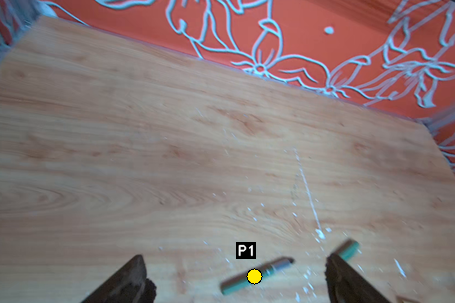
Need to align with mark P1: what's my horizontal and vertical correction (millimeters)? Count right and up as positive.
[+30, -174]
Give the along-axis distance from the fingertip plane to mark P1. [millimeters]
105
